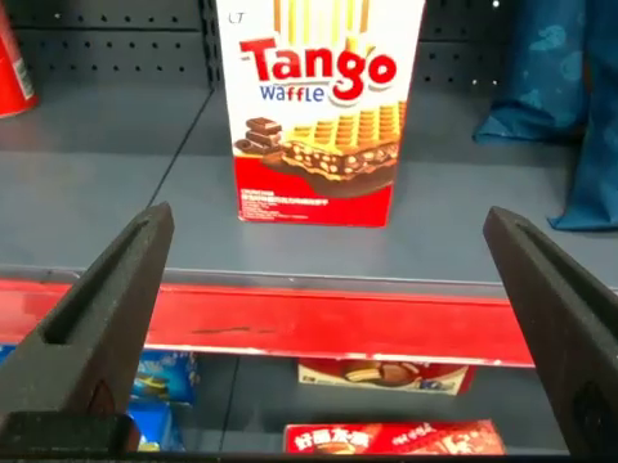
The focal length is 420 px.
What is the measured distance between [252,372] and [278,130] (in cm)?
54.7

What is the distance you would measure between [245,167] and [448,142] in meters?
0.20

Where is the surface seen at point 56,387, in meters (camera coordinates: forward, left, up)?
(0.067, 0.041, -0.025)

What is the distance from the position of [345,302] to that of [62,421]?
0.606 feet

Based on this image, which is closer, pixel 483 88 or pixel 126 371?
pixel 126 371

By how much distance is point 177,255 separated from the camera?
0.832ft

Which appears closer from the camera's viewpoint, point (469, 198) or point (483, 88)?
point (469, 198)

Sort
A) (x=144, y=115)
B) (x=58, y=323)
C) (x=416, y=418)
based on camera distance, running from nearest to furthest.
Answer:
(x=58, y=323) < (x=144, y=115) < (x=416, y=418)

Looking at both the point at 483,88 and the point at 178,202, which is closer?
the point at 178,202

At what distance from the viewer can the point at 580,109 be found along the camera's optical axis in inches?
12.79

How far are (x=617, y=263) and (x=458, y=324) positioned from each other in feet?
0.34

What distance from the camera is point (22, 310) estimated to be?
0.800 feet

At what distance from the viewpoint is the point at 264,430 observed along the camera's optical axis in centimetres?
63.3

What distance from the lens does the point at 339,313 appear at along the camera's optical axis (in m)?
0.24

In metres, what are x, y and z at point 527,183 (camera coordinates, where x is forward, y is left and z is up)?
(0.316, -0.163, 0.036)

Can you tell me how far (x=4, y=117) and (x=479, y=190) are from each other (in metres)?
0.43

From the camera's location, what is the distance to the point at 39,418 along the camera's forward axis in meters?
0.06

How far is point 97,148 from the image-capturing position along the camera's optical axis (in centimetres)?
35.0

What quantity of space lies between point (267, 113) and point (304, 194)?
0.184 feet

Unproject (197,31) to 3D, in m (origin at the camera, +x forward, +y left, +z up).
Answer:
(0.423, 0.113, 0.204)

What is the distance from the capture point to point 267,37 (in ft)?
0.66

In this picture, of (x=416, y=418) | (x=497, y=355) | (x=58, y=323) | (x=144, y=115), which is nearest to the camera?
(x=58, y=323)

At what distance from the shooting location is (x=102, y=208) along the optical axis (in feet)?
0.94
